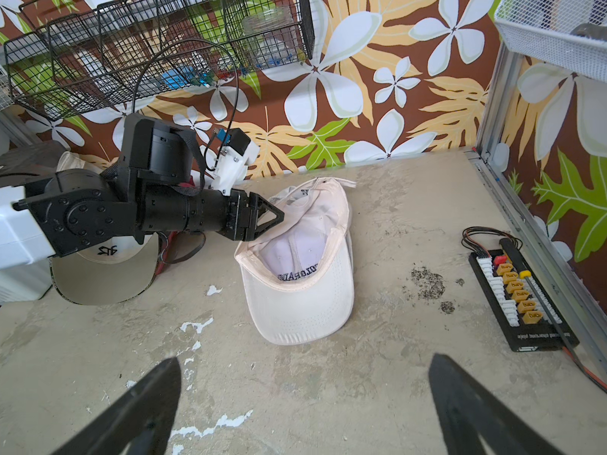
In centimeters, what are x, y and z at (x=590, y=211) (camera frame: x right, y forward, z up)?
(42.1, 37.3, 2.3)

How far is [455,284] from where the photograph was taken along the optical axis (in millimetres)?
397

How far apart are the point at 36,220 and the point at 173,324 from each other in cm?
29.5

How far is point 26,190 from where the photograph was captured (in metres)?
0.247

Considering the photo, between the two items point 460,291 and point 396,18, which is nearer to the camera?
point 460,291

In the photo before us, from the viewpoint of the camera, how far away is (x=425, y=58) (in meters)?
0.527

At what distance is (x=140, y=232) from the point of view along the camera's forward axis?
297 mm

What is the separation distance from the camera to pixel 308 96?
595mm

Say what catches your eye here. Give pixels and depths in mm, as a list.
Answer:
- connector board [520,299]: 343 mm

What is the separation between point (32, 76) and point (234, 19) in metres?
0.514

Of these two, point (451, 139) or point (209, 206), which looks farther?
point (451, 139)

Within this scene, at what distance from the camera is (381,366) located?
34.7 centimetres

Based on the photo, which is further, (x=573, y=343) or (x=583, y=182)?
(x=583, y=182)

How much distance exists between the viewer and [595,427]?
0.869ft

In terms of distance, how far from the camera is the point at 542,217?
0.477 metres

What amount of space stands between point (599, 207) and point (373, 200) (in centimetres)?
33.4

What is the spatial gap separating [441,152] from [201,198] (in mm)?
586

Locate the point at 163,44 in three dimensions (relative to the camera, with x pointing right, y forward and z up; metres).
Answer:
(-0.299, 0.542, 0.362)
